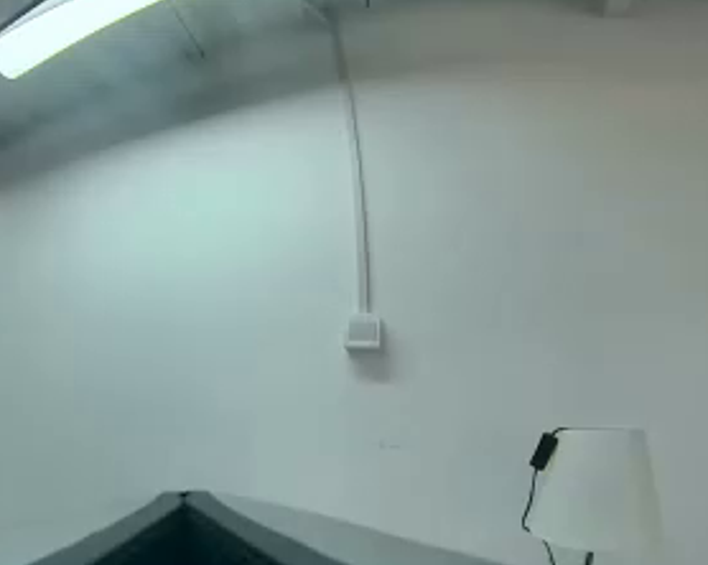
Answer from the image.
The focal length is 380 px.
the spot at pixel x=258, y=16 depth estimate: 54 inches
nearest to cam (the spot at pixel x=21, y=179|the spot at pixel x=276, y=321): the spot at pixel x=276, y=321
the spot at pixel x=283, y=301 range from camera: 40 inches
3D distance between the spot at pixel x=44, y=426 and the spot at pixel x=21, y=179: 50 inches
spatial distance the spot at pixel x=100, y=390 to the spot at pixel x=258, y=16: 61 inches
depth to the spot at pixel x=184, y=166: 48 inches
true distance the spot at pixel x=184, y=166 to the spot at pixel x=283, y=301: 25 inches
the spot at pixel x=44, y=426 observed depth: 38 inches
